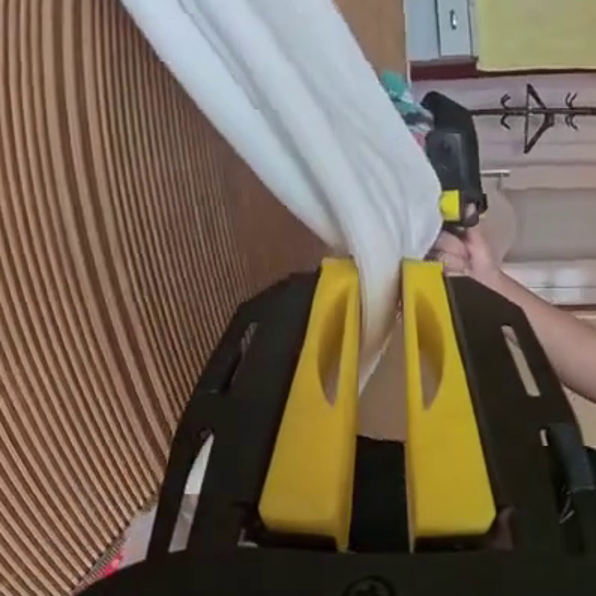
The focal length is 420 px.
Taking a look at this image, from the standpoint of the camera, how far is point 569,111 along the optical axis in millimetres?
2103

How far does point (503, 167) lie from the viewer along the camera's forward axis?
2.497 m

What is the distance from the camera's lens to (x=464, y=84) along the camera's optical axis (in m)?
2.324

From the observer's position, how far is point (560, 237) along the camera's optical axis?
8.338 ft

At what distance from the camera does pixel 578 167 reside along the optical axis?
2299 millimetres

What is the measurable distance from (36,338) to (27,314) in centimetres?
1.5

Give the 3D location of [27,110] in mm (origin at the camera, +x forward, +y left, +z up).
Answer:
(197, 154, 97)

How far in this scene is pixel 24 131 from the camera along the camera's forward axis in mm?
198

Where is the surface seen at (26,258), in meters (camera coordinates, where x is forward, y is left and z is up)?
(0.212, 0.152, 0.019)

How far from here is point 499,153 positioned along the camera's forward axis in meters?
2.467

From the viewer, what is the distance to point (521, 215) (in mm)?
2604

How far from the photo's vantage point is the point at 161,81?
11.49 inches

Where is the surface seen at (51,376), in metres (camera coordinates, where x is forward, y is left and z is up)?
(0.230, 0.147, -0.047)
